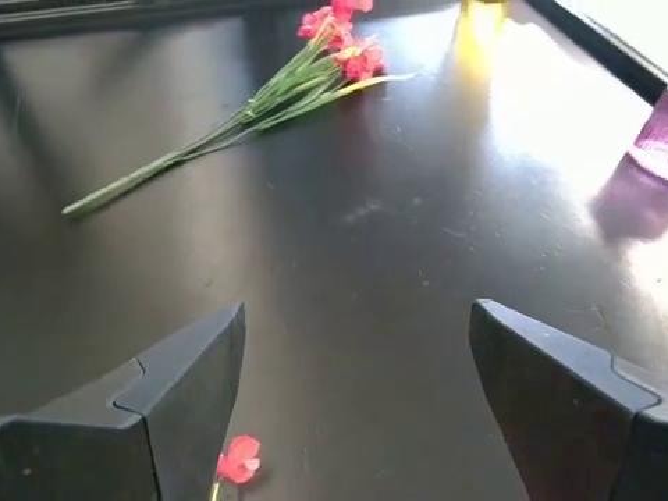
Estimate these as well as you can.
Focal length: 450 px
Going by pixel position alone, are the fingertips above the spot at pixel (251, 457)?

Yes.

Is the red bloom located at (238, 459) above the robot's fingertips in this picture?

No.

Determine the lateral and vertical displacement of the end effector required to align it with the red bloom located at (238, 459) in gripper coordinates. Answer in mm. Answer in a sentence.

To line the gripper up with the red bloom located at (238, 459) in its own frame, it should move 57 millimeters to the left and 136 millimeters down.

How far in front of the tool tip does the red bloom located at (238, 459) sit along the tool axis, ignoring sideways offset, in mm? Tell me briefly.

91 millimeters along the approach axis.

